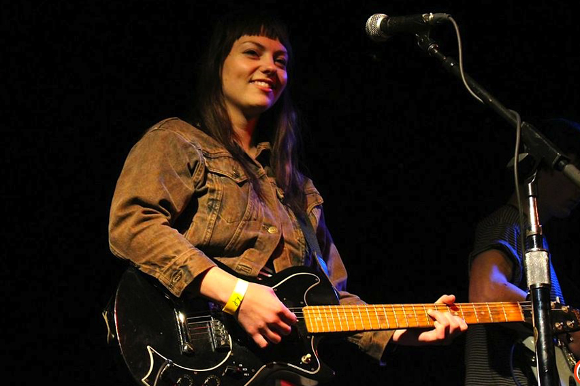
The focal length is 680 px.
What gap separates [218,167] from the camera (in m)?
2.45

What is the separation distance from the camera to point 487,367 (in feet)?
10.1

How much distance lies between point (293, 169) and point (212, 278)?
866 millimetres

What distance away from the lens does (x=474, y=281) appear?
3.11 meters

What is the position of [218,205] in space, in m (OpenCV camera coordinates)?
(-0.25, 0.04, 2.36)

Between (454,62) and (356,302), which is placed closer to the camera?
(454,62)

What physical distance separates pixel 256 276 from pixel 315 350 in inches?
12.3

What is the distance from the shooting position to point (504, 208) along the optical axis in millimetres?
3272

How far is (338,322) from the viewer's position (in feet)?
7.48

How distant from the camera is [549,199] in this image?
3.53 meters

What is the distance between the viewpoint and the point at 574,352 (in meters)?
3.16

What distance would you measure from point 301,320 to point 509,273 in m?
1.31

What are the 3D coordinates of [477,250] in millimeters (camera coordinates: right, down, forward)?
(884, 273, 3211)

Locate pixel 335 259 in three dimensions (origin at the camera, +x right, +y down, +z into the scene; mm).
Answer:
(190, 276, 2815)

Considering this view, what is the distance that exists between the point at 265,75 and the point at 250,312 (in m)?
1.07

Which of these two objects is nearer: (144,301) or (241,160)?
(144,301)

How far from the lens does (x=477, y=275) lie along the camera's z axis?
3.10m

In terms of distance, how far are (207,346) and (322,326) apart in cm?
40

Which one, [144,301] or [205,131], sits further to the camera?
[205,131]

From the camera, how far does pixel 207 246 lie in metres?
2.28

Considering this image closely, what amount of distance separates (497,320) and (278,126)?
3.93 feet
